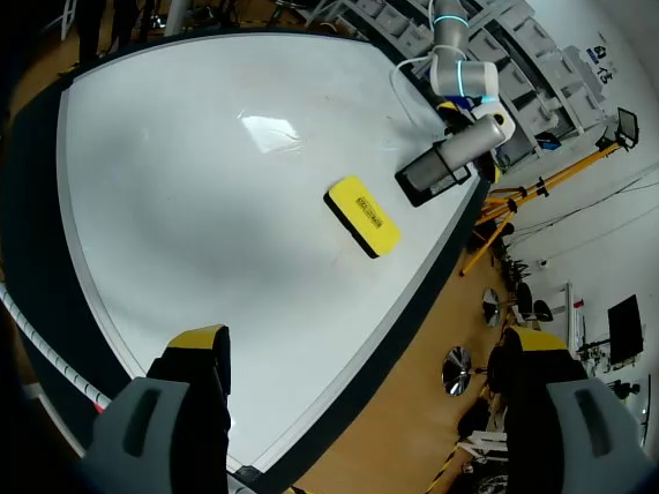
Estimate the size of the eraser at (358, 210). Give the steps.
True size: about 11.3 cm
Edges: (336, 182), (390, 251)
Apparent size = sqrt((390 - 336)^2 + (251 - 182)^2) = 88 px
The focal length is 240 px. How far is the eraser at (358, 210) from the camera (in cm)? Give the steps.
Depth = focal length * true size / apparent size = 240 * 11.3 / 88 = 30.8 cm
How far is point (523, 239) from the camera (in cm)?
234.0
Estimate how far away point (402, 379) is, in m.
1.150
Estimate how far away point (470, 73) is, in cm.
42.4
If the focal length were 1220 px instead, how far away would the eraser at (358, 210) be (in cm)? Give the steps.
Depth = focal length * true size / apparent size = 1220 * 11.3 / 88 = 156.7 cm
